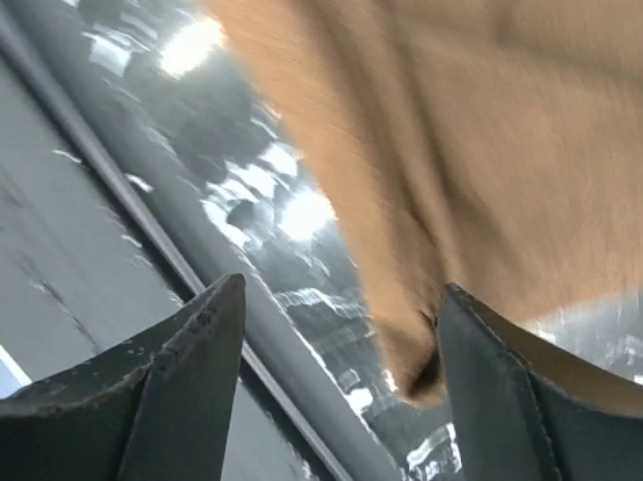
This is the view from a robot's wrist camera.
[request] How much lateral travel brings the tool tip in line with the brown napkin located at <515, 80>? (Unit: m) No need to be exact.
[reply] 0.06 m right, roughly.
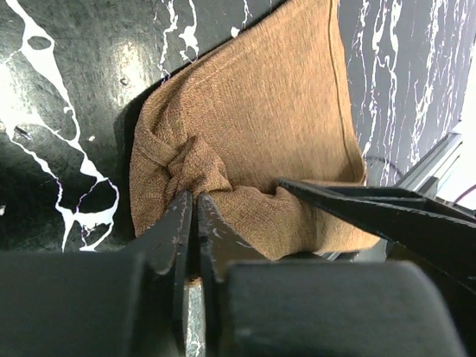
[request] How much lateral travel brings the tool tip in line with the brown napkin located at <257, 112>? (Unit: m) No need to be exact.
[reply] 0.03 m right, roughly.
